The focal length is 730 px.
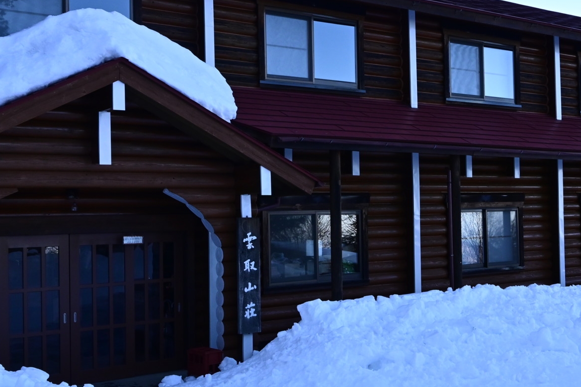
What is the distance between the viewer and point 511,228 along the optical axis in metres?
14.7

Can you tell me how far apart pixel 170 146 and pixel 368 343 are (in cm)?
376

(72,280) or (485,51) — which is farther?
(485,51)

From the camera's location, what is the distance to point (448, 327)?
10374mm

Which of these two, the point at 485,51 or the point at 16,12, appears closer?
the point at 16,12

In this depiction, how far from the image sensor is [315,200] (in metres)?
12.5

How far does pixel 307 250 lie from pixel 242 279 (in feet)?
7.17

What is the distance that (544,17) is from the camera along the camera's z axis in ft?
58.4

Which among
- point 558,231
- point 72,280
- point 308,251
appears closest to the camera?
point 72,280

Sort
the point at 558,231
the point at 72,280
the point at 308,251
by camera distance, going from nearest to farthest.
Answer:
1. the point at 72,280
2. the point at 308,251
3. the point at 558,231

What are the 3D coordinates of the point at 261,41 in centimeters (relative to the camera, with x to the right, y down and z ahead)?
(-47, -259, 1258)

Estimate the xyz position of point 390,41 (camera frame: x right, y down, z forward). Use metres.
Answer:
(1.94, -2.94, 13.95)

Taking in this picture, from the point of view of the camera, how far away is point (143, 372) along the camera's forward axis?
10750 millimetres

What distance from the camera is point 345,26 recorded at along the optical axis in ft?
44.2

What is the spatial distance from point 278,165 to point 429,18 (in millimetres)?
6003

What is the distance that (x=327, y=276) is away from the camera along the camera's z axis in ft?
40.9

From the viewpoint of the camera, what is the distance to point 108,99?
9435mm

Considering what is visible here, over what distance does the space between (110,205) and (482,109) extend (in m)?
7.84

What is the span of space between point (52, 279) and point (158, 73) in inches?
125

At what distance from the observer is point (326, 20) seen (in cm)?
1327

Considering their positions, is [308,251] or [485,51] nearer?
[308,251]

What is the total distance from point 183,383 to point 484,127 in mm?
7345

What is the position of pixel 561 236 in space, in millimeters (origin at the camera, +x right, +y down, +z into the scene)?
(5747, 920, 14809)
